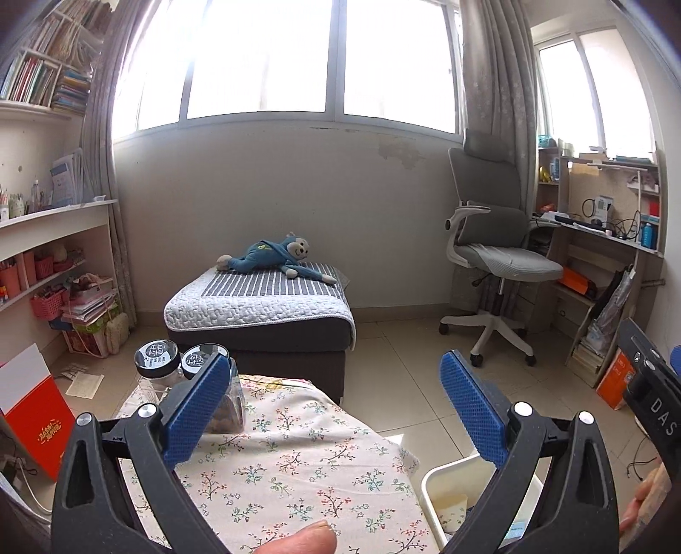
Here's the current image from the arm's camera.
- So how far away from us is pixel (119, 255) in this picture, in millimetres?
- 1030 mm
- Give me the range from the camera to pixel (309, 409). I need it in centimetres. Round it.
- 49 cm
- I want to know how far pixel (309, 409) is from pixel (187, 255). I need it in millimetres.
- 1049 mm
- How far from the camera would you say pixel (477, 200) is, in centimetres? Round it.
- 114 cm
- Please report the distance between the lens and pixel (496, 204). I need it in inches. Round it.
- 45 in
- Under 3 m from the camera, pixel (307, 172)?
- yes
